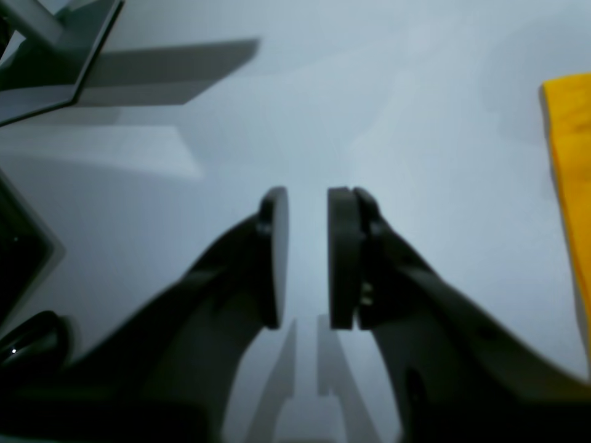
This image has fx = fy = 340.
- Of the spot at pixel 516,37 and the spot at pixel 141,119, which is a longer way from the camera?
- The spot at pixel 141,119
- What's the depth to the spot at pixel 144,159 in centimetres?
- 39.9 cm
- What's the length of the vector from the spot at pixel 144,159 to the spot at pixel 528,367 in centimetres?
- 41.8 cm
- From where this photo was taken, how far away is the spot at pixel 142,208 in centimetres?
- 36.7 cm
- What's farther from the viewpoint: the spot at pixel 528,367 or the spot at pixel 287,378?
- The spot at pixel 287,378
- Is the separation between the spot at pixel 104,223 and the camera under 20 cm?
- Nope
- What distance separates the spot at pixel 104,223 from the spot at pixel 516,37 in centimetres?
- 42.6 cm
